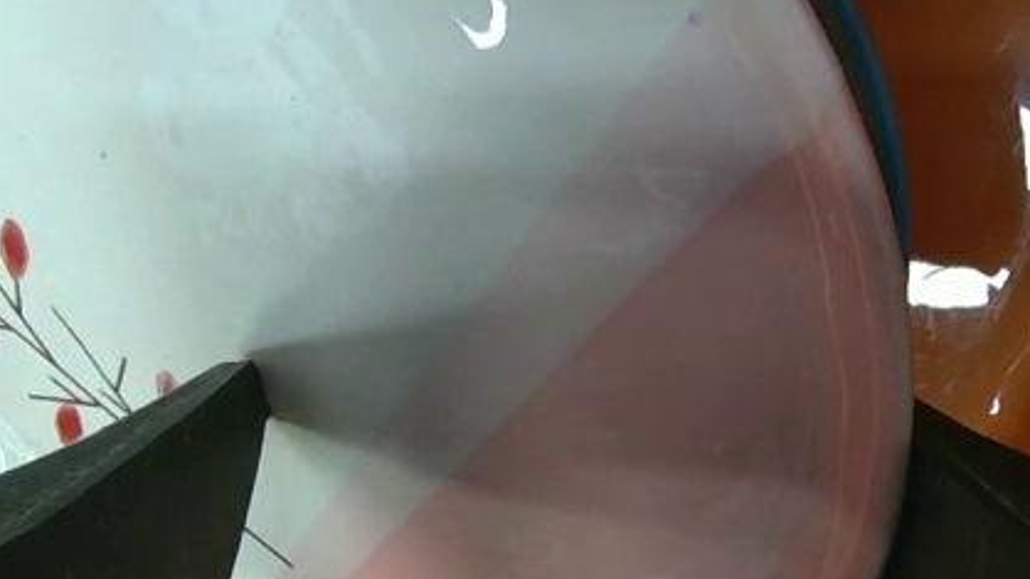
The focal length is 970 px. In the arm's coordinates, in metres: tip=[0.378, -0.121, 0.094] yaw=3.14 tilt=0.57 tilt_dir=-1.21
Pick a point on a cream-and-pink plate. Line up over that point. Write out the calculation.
Cream-and-pink plate: pixel (301, 16)
Where the gripper would land: (534, 382)
Gap right in the picture ≈ -0.023 m
Gap up in the picture ≈ 0.057 m
Picture right, in the arm's axes = (cos(yaw), sin(yaw)) = (cos(3.14), sin(3.14)) = (-1.000, 0.002)
Picture up, in the arm's axes = (-sin(yaw), cos(yaw)) = (-0.002, -1.000)
Move = gap right * picture right + gap up * picture up = -0.023 * (-1.000, 0.002) + 0.057 * (-0.002, -1.000) = (0.023, -0.057) m
Target = tip + move = (0.378, -0.121) + (0.023, -0.057) = (0.401, -0.178) m
Length of the move = sqrt(0.023^2 + (-0.057)^2) = 0.061 m
Lined up before the move (within 0.02 m)? 0.061 >= 0.02, so no
